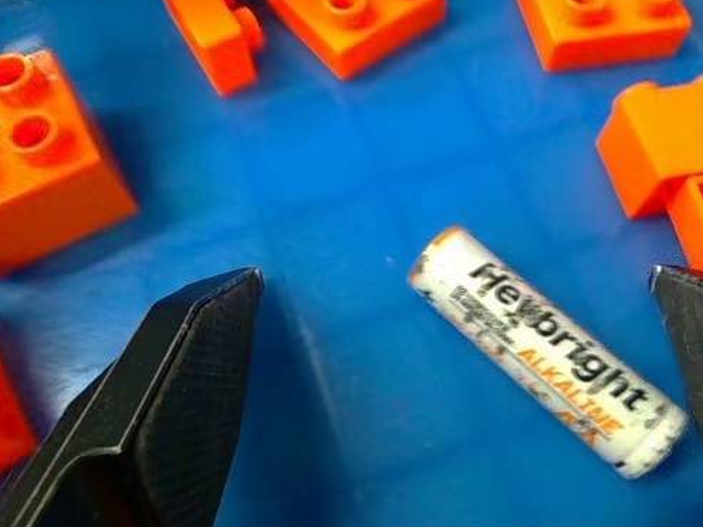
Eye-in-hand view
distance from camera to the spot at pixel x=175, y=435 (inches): 2.6
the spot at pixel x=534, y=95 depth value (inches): 5.0
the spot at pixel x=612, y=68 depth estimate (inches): 5.1
